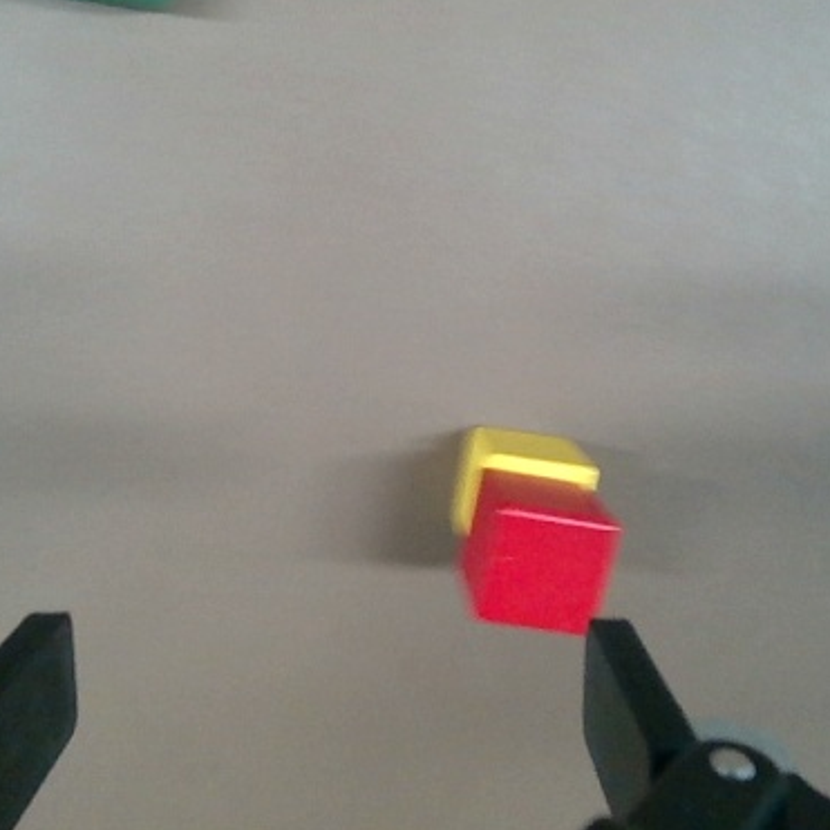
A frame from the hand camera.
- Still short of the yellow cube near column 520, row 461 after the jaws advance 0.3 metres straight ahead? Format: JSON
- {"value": false}
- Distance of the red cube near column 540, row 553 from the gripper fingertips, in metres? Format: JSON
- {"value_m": 0.197}
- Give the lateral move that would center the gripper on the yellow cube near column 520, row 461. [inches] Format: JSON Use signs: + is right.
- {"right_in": 2.8}
